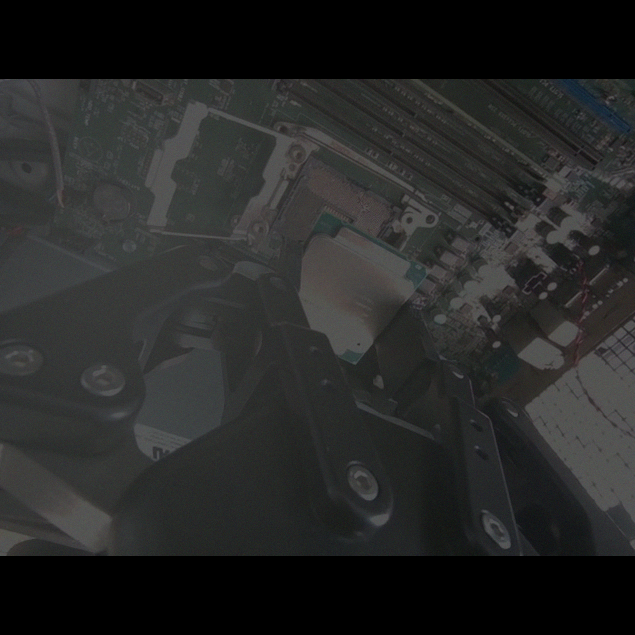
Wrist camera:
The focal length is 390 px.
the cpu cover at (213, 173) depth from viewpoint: 0.211 metres
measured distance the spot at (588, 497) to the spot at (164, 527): 0.094 metres
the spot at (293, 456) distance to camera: 0.068 metres
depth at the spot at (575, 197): 0.214 metres
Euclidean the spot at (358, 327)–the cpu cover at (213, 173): 0.122 metres
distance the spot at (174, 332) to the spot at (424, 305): 0.185 metres
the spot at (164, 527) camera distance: 0.050 metres
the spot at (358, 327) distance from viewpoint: 0.155 metres
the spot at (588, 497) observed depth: 0.091 metres
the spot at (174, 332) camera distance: 0.100 metres
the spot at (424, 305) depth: 0.251 metres
